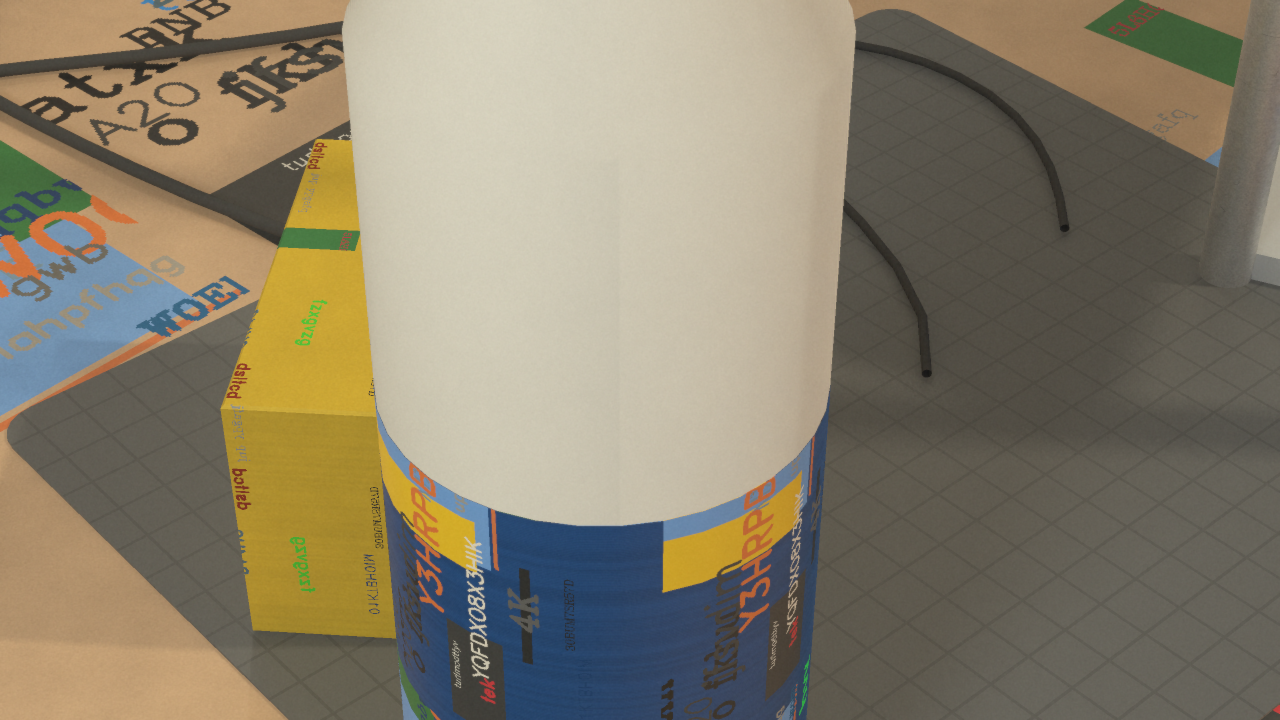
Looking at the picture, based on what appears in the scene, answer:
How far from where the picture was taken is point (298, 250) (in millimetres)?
595

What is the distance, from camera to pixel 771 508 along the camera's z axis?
411 mm

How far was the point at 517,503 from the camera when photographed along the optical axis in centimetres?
39.6

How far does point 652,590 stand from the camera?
0.407 m

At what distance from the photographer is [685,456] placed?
389mm

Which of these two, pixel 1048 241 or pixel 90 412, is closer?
pixel 90 412

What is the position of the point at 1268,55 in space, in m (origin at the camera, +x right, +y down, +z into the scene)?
(0.187, -0.091, 0.662)

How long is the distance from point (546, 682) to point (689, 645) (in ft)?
0.093

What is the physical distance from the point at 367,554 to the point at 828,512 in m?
0.137

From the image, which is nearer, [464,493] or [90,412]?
[464,493]

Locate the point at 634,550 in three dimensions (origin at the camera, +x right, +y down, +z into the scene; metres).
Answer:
(-0.001, 0.034, 0.400)

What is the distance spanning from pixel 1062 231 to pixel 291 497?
300 mm

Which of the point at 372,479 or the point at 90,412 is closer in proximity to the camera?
the point at 372,479

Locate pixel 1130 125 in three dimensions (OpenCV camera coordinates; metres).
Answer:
(0.175, -0.083, 0.791)

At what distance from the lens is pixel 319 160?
2.064ft

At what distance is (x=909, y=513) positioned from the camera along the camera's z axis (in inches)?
24.76

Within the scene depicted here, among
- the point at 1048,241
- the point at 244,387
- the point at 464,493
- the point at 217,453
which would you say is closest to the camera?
the point at 464,493

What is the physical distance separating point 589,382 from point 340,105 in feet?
1.469

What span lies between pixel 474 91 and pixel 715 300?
0.054 meters

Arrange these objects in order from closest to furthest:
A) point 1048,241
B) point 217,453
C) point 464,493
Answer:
point 464,493
point 217,453
point 1048,241

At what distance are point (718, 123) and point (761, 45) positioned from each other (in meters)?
0.015

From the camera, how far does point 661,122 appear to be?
348mm

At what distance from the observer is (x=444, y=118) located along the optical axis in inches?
13.89
